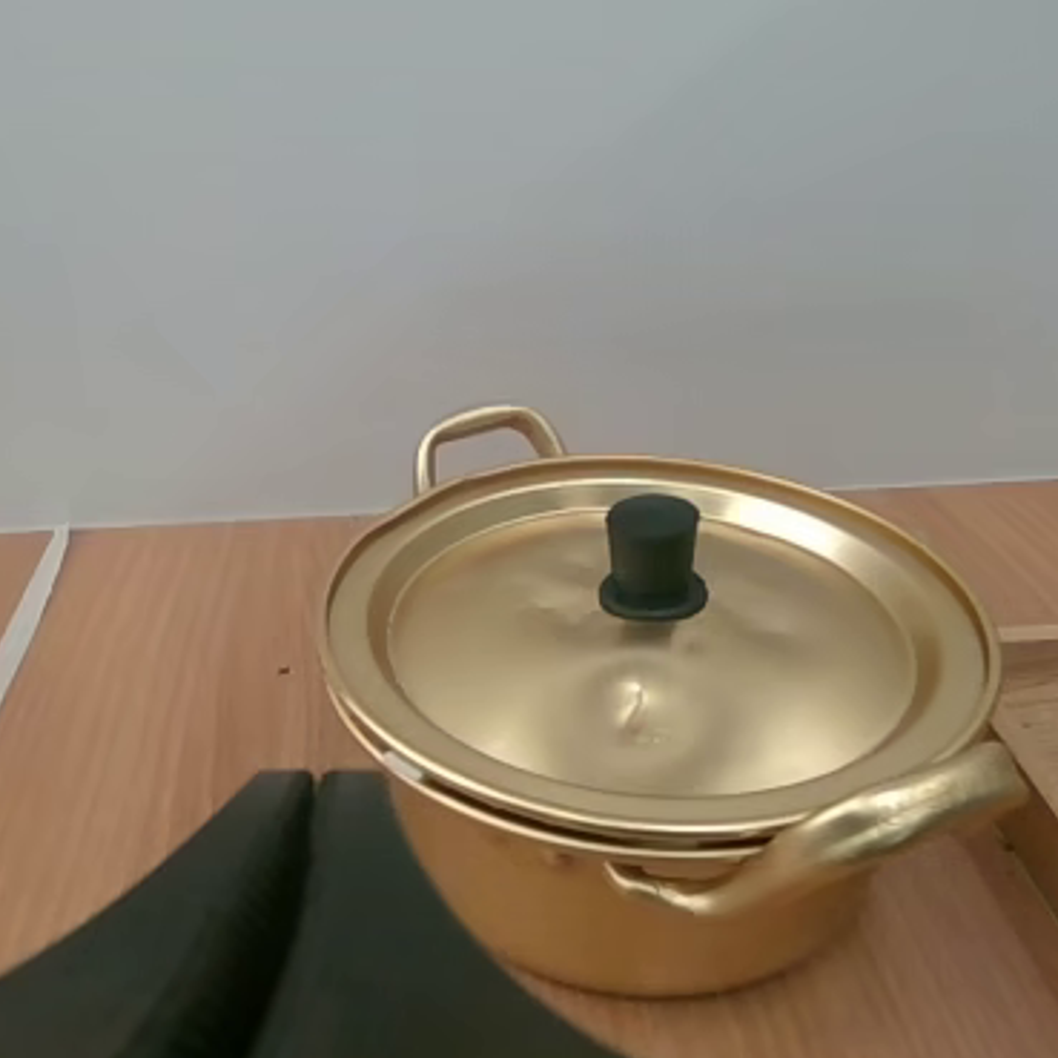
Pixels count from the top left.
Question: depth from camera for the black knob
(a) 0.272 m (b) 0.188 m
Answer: (a)

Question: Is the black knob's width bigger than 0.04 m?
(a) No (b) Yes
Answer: (a)

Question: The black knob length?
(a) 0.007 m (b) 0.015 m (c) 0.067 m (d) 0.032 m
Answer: (d)

